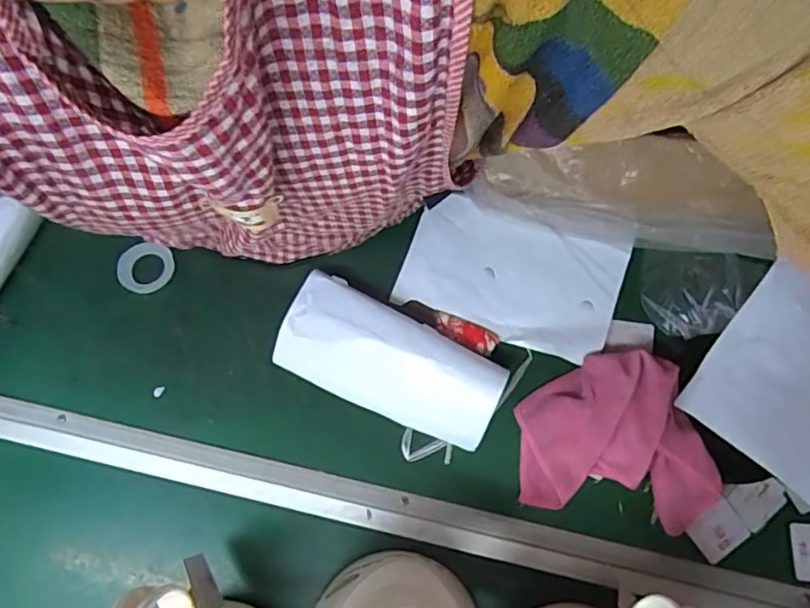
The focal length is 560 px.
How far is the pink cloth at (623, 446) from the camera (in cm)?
53.6
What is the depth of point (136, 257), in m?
0.616
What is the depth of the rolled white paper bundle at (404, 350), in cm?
56.6
